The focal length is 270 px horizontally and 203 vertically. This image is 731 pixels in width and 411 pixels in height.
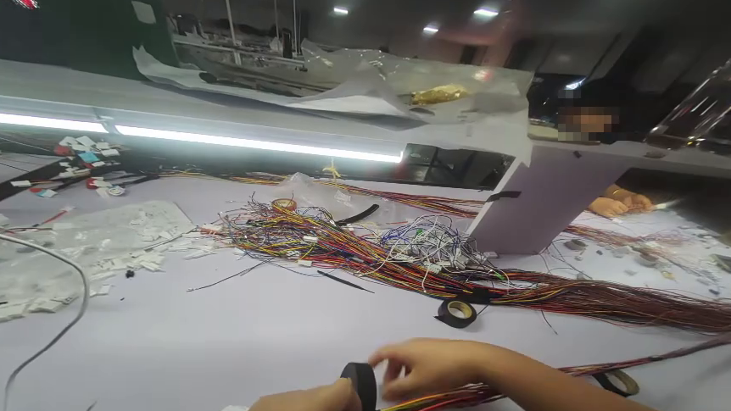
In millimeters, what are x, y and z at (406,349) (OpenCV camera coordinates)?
(45, 212, 268)

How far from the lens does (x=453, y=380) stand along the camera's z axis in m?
0.229

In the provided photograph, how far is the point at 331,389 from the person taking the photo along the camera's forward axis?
18.2cm

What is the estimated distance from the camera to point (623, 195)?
103.6 cm

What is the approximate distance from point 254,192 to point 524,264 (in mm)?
725

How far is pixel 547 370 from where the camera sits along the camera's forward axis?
20.7cm

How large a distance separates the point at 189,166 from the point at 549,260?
40.54 inches

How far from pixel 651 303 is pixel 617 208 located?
58.1 centimetres

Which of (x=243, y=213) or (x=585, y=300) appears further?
(x=243, y=213)

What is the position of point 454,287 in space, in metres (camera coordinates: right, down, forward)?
(0.172, 0.209, 0.485)

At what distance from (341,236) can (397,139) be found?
0.339 meters

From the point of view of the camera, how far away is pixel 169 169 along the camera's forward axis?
79.7 centimetres

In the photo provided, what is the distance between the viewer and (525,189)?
539 millimetres

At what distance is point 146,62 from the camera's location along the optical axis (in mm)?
308

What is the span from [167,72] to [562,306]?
75.0 centimetres

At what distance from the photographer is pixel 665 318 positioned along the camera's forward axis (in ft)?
1.569

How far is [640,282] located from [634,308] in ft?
0.562

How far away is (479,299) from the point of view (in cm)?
46.1

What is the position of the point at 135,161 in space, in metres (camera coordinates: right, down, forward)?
(-0.623, -0.153, 0.783)
